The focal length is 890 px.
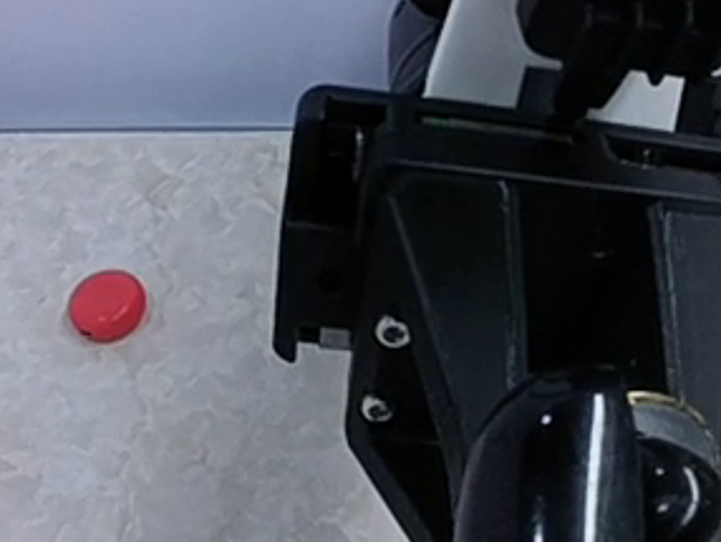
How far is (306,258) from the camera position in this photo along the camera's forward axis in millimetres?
174

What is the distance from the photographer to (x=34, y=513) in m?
0.440

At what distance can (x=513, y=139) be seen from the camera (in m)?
0.162

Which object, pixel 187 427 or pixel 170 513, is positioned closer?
pixel 170 513

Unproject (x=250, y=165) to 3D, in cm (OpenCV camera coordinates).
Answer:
(-8.0, -7.6, 64.3)

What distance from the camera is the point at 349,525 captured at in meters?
0.426

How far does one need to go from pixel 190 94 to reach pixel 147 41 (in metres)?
0.061

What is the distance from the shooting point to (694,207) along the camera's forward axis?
0.150 meters

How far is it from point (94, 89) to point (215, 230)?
254 mm

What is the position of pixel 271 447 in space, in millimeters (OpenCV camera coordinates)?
(-47, 93, 462)

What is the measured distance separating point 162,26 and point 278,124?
0.128 metres

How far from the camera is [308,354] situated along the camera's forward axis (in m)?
0.509

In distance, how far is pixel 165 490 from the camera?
0.447 metres

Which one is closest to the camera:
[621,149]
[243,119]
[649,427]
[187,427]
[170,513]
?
[649,427]

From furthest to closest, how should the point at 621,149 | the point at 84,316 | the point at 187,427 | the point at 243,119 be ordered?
the point at 243,119 → the point at 84,316 → the point at 187,427 → the point at 621,149

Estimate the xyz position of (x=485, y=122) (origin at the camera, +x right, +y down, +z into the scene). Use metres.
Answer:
(0.024, -0.028, 0.167)

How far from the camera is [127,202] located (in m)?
0.623

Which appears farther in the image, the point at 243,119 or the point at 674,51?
the point at 243,119

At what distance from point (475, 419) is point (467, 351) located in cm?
1.1

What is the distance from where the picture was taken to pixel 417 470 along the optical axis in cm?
15.1

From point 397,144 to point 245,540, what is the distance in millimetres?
315

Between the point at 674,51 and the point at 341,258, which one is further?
the point at 341,258

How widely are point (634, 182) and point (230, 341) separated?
391mm
